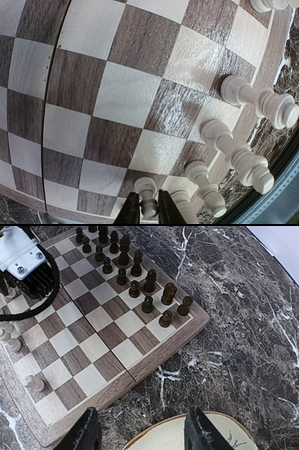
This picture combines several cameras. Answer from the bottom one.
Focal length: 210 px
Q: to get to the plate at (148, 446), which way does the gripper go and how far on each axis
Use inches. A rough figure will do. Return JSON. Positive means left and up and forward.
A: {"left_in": 0, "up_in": -6, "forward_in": 2}
